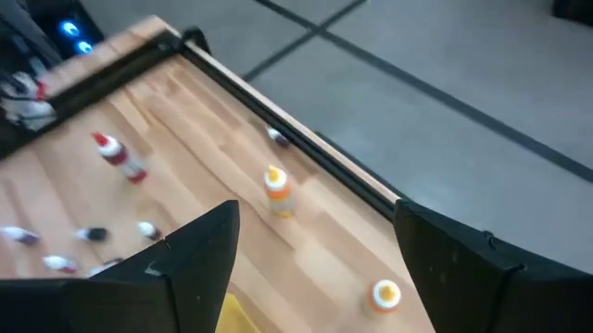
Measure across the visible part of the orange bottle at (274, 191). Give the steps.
Physical size ≈ 3.1 cm
Endpoints: (266, 193), (289, 189)
Size in the image = √((289 - 266)² + (193 - 189)²) = 23 px
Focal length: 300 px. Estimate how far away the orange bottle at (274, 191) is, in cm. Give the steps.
Depth = focal length · physical size / size in the image = 300 · 3.1 / 23 = 40.4 cm
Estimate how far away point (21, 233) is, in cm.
45.4
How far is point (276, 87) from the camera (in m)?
1.808
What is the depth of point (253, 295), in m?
0.408
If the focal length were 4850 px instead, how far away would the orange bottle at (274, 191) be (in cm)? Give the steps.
Depth = focal length · physical size / size in the image = 4850 · 3.1 / 23 = 653.7 cm
